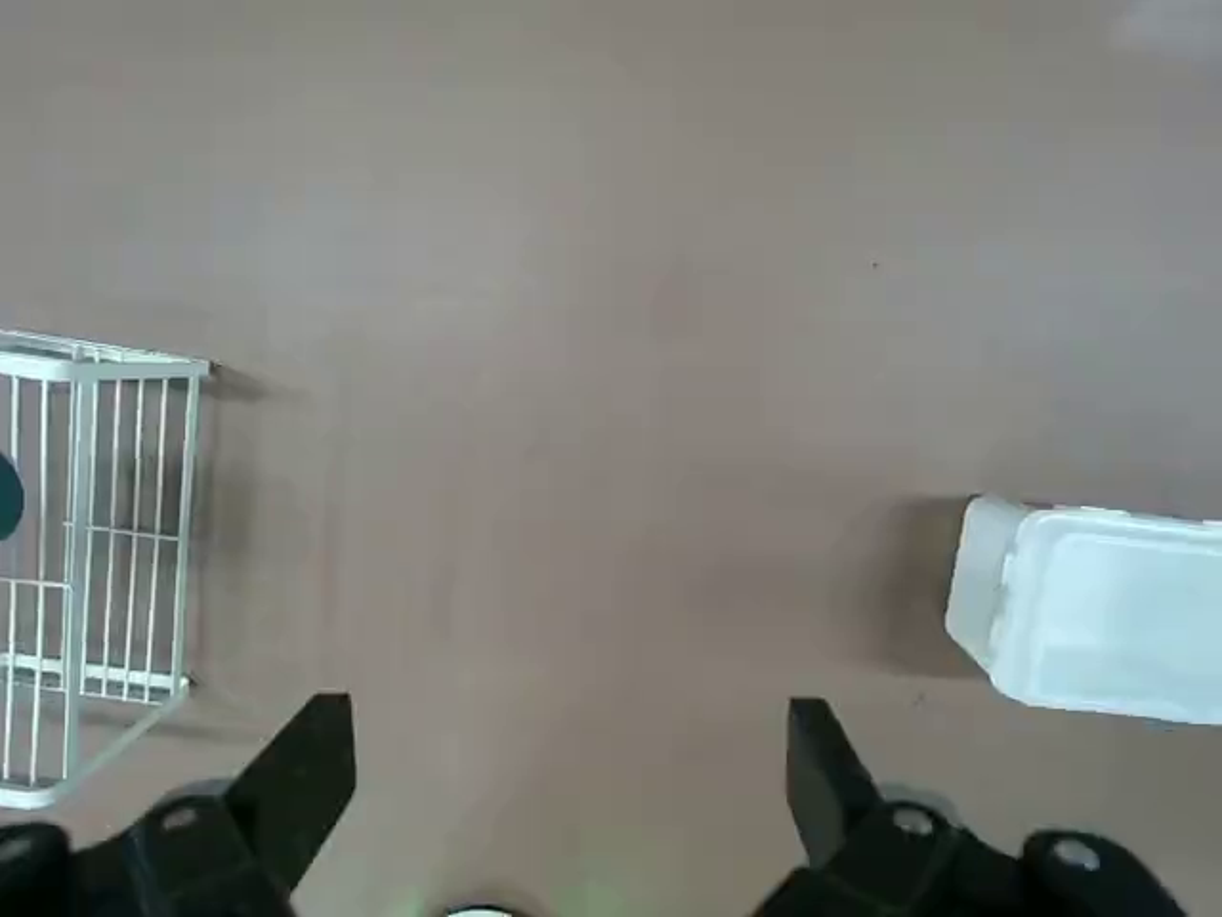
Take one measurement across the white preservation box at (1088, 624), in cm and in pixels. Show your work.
Actual size ~ 14.8 cm
Opposite edges: (1079, 709), (1101, 511)
Size in the image = sqrt((1101 - 1079)**2 + (709 - 511)**2) = 199 px
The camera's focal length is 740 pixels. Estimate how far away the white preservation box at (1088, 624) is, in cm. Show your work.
Depth = focal length * actual size / size in the image = 740 * 14.8 / 199 = 55.0 cm
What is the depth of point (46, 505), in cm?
65.9
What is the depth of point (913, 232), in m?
0.62
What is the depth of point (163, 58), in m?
0.61
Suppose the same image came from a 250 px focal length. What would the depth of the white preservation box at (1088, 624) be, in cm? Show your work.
Depth = focal length * actual size / size in the image = 250 * 14.8 / 199 = 18.6 cm
